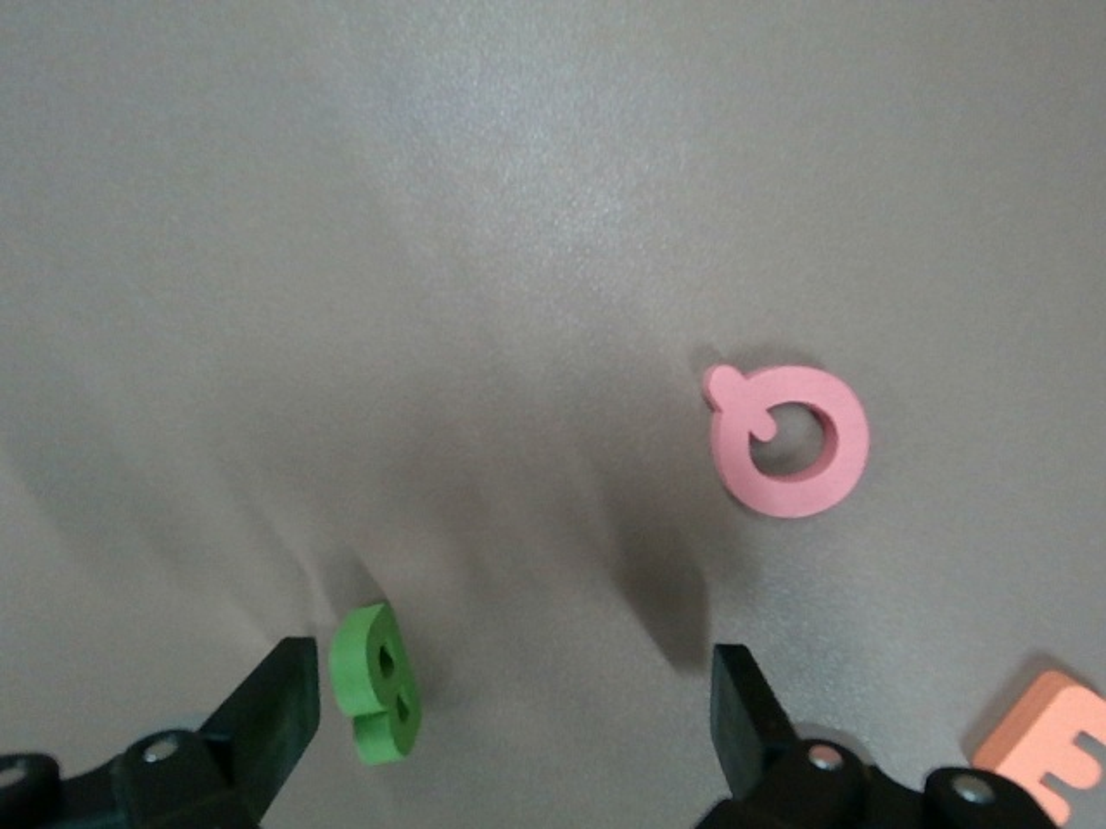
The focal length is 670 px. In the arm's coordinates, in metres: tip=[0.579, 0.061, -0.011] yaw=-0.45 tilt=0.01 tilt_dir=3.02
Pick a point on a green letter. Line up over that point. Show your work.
Green letter: pixel (381, 681)
Spot straight below the gripper: (516, 674)
Gap right in the image ≈ -0.027 m
Gap up in the image ≈ 0.008 m
Image right, in the arm's axes = (cos(yaw), sin(yaw)) = (cos(-0.45), sin(-0.45)) = (0.900, -0.435)
Image up, in the arm's axes = (-sin(yaw), cos(yaw)) = (0.435, 0.900)
Move = gap right × image right + gap up × image up = -0.027 × (0.900, -0.435) + 0.008 × (0.435, 0.900) = (-0.021, 0.019) m
Goal = tip + move = (0.579, 0.061) + (-0.021, 0.019) = (0.558, 0.080) m
Distance to move = √((-0.021)² + 0.019²) = 0.028 m
Already lined up (within 0.02 m)? 0.028 ≥ 0.02, so no
